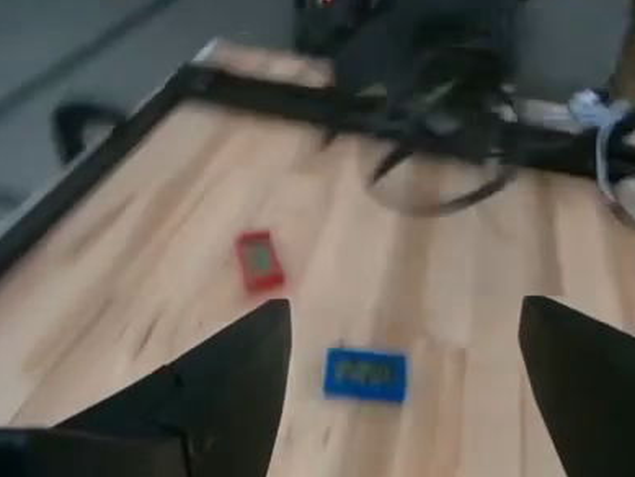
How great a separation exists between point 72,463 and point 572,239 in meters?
0.593

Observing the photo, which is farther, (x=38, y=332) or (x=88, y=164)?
(x=88, y=164)

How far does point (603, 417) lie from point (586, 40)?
11.596ft

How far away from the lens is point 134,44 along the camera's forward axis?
2.994m

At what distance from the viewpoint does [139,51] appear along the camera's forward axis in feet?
9.576

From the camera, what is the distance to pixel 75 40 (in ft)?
9.831

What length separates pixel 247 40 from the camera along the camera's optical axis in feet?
10.074

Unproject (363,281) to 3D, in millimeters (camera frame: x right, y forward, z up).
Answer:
(44, 502, -41)

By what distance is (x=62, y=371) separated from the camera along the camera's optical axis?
42.4cm

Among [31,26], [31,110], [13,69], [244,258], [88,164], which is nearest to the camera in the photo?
[244,258]

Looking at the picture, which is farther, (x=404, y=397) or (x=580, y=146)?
(x=580, y=146)

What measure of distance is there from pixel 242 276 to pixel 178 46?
109.64 inches

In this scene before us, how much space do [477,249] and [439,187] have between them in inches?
4.31

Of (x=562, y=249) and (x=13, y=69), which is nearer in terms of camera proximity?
(x=562, y=249)

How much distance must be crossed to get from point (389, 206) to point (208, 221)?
19.6 centimetres

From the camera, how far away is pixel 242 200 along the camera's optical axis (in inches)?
23.17

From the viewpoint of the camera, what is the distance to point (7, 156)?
2162mm

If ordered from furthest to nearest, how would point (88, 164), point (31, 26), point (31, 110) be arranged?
point (31, 26) > point (31, 110) > point (88, 164)

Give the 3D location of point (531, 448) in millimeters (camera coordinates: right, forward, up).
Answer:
(159, 381, -156)

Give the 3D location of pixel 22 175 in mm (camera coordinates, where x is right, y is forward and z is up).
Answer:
(-1098, 2063, 236)

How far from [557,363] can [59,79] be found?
2.989m

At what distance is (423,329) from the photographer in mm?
461

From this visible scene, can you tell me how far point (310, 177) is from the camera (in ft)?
2.049
